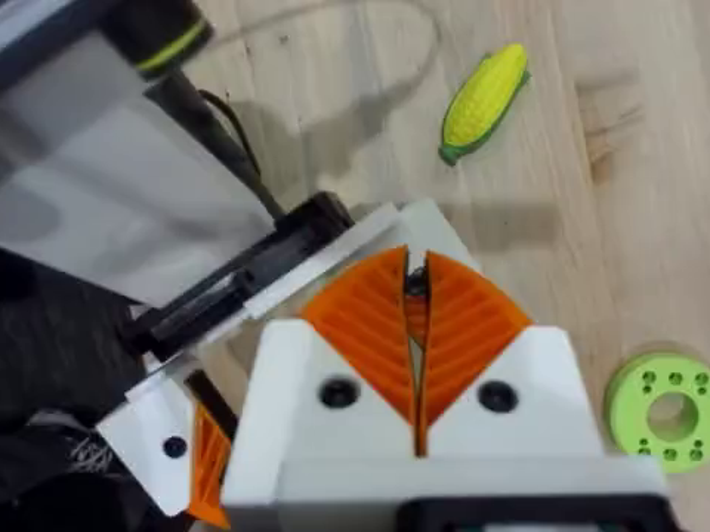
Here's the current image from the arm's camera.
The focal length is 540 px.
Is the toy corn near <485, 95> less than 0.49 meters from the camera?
Yes
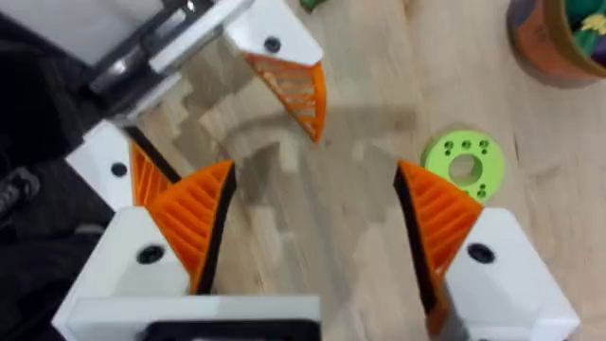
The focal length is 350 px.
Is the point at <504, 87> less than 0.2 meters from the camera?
No
